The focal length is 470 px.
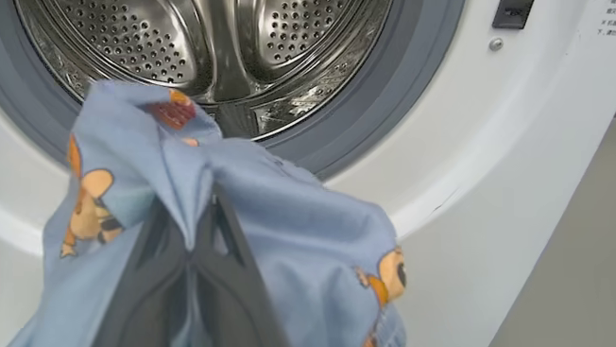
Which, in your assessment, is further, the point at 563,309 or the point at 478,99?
the point at 563,309

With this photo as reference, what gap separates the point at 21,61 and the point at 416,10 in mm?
279

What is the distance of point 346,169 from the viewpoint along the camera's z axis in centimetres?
39.0

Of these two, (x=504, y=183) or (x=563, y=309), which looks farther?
(x=563, y=309)

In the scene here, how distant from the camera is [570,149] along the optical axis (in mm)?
395

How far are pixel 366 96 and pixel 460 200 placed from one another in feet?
0.382

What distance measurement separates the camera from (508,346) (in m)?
0.684

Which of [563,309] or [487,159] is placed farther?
[563,309]

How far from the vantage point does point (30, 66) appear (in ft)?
1.014

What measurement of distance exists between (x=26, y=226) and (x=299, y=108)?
0.794 feet

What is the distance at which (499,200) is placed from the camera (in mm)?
415

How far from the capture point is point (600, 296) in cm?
78.7

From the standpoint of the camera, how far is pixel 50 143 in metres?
0.328

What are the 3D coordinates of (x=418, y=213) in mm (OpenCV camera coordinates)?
(85, 30, 409)

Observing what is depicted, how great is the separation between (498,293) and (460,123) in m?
0.196

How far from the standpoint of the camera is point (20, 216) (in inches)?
13.44

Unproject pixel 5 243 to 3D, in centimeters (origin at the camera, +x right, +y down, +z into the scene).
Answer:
(-24.2, 6.0, 34.6)

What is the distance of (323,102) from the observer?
38.4 cm

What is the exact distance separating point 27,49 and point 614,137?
1.240 meters

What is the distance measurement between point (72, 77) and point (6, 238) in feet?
0.466

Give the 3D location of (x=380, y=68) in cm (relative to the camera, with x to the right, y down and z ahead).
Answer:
(5.2, -7.7, 35.6)
